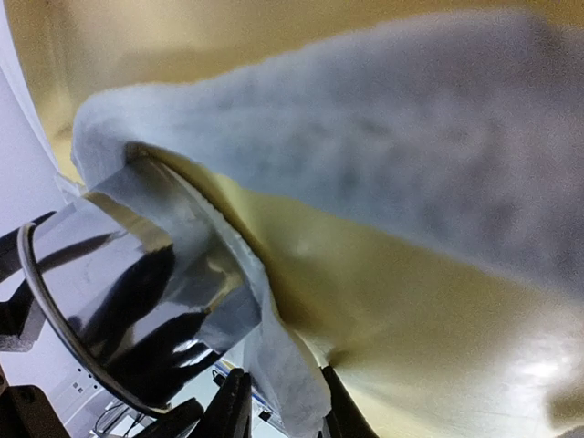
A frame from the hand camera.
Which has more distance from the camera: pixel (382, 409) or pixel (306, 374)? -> Pixel (382, 409).
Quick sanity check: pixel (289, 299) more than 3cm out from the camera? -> Yep.
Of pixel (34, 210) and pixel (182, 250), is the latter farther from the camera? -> Nope.
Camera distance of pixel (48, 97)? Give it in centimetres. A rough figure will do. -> 9cm.
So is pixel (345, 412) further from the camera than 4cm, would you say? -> Yep.
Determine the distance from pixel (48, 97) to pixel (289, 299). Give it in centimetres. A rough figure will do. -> 11cm.
